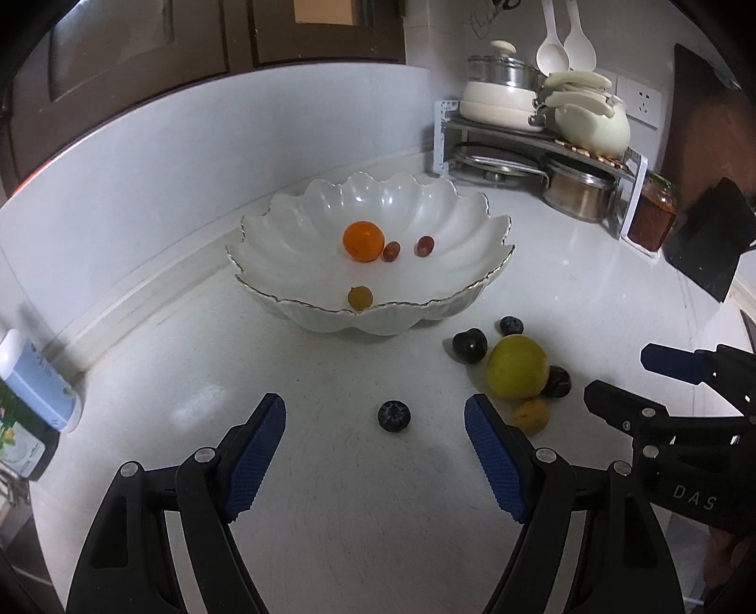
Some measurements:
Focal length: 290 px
Hey, which is nearer the camera, the scalloped white bowl or the pot rack?
A. the pot rack B. the scalloped white bowl
B

Give your best guess for how wide the blueberry at (395, 416) is. Round it.
2 cm

How far into the scene is the blueberry at (395, 416), counting from the camera?
A. 10 cm B. 19 cm
B

